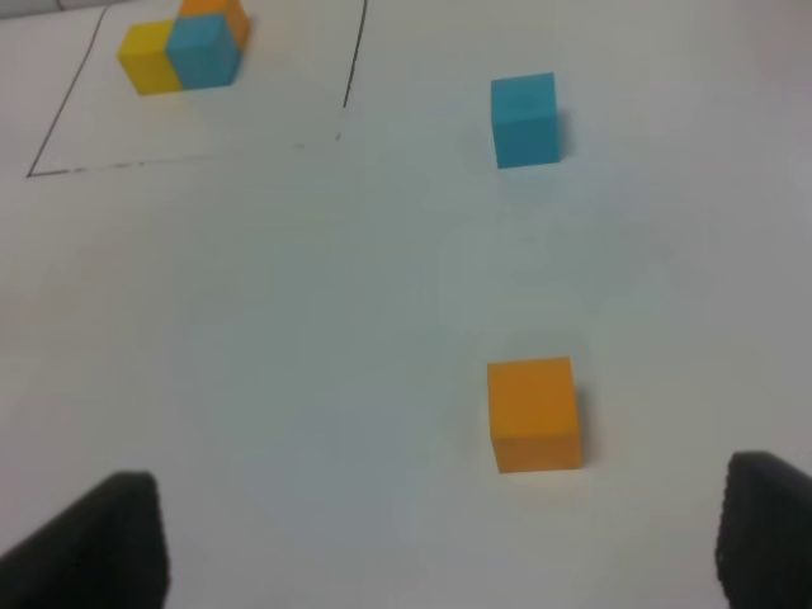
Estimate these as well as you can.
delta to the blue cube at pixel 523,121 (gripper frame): right: 7 cm, up: 0 cm and forward: 38 cm
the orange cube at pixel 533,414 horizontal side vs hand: right
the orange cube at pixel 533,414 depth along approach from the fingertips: 21 cm
